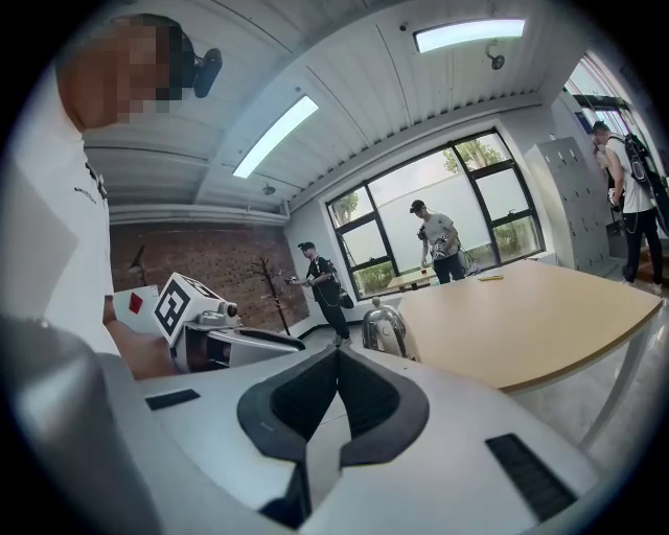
* **range the point at column 465, row 150 to the point at column 378, row 143 (m):** 1.44
* **range the point at column 294, row 334 to the point at column 285, row 255 (m):** 1.61
* **range the point at column 303, row 185 to the point at column 459, row 182 (m):** 2.68
* **farther from viewpoint the point at column 459, row 182 vs the point at column 303, row 185:** point at column 303, row 185
* **distance from camera to the point at column 285, row 255 (m):** 3.21
